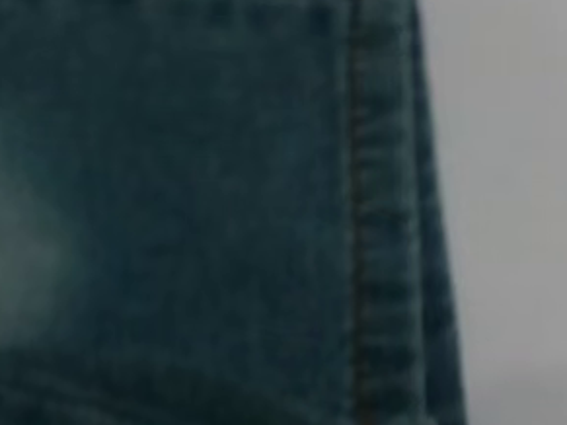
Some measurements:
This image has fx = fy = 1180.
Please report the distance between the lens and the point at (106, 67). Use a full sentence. The estimated depth of the point at (106, 67) from the camera is 33.3 centimeters.
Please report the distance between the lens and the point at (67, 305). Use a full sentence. The estimated depth of the point at (67, 305) from the camera is 29.4 centimeters.
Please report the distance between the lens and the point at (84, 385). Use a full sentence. The estimated depth of the point at (84, 385) from the camera is 27.0 centimeters.
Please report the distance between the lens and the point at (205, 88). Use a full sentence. The estimated depth of the point at (205, 88) from the camera is 33.3 centimeters.
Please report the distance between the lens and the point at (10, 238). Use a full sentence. The estimated depth of the point at (10, 238) from the camera is 30.4 centimeters.
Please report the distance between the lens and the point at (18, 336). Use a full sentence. The estimated depth of the point at (18, 336) from the camera is 28.8 centimeters.
